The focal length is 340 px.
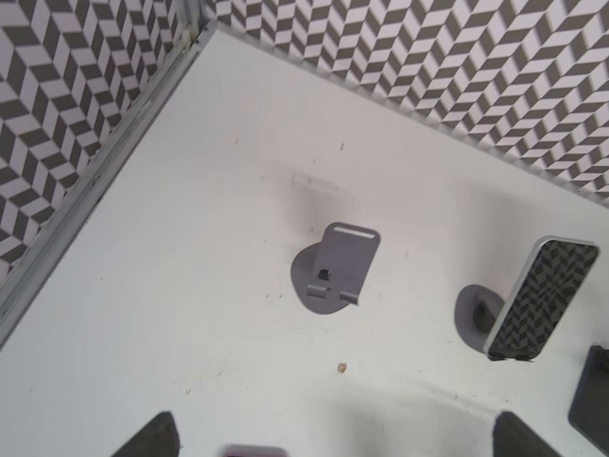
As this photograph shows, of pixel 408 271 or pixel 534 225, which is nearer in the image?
pixel 408 271

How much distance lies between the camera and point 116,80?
0.473 meters

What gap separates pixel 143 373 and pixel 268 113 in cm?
35.3

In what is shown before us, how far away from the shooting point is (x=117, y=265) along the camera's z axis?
15.86 inches

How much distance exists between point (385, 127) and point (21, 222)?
0.491 meters

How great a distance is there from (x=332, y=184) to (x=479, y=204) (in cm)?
23.3

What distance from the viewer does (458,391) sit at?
407 mm

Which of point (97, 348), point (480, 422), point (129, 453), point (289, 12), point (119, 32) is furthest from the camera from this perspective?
point (289, 12)

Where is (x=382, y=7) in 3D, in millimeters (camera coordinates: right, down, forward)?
(108, -279, 459)

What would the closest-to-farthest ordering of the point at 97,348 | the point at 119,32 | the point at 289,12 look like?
the point at 97,348 → the point at 119,32 → the point at 289,12

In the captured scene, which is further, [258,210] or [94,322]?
[258,210]

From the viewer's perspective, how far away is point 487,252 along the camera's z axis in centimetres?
48.9

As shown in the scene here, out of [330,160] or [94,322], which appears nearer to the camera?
[94,322]

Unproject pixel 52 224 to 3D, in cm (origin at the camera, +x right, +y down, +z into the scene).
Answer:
(-30.4, -0.4, 43.4)

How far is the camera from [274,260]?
16.98 inches

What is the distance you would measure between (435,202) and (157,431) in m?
0.488

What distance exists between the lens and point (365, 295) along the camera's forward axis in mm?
433

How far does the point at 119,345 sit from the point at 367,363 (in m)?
0.272

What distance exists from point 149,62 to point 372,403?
53.3 centimetres

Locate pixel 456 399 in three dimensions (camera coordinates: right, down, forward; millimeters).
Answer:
(182, 190, 403)

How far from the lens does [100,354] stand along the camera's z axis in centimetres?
36.9

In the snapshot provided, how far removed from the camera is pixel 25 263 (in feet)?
1.338

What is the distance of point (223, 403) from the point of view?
14.42 inches
